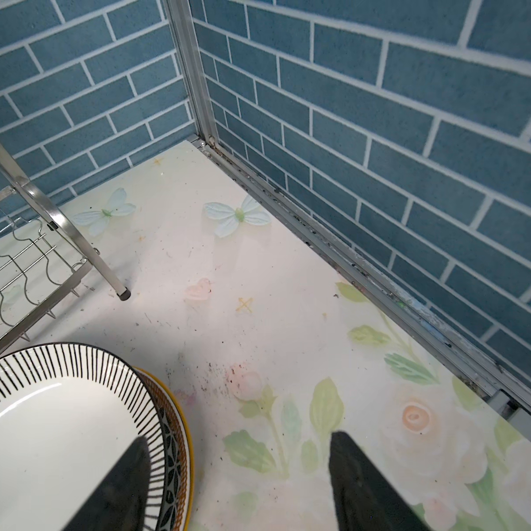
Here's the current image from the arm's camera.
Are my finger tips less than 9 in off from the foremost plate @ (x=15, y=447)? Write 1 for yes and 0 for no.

0

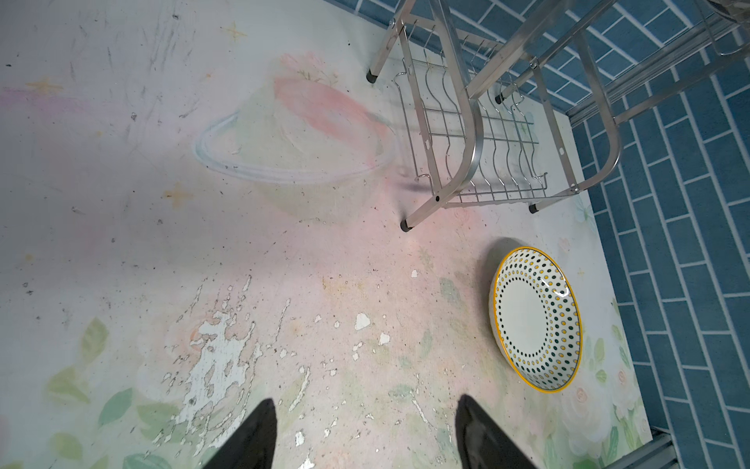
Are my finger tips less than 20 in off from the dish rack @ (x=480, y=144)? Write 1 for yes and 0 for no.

1

